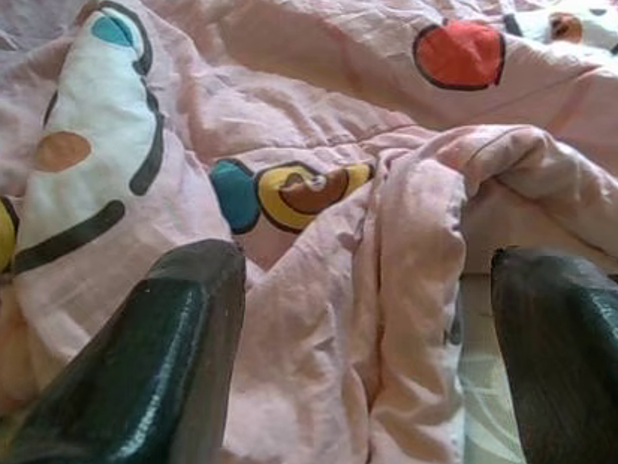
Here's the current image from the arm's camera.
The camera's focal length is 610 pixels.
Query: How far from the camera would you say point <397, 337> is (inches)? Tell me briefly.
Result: 12.0 inches from the camera.
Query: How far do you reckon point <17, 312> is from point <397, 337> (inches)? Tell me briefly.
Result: Approximately 7.9 inches.
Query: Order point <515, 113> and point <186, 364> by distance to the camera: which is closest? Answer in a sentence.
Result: The nearer one is point <186, 364>.
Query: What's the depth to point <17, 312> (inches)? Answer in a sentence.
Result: It's about 12.7 inches away.
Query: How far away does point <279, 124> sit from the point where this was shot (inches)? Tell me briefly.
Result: Roughly 15.4 inches.
